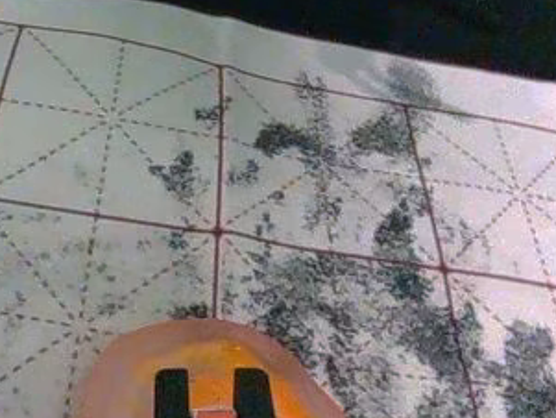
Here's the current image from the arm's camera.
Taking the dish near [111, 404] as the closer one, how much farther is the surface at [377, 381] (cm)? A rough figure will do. 5 cm
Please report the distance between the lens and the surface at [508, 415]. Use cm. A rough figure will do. 29 cm
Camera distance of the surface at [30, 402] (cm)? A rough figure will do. 24 cm
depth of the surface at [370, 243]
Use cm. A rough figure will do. 32 cm
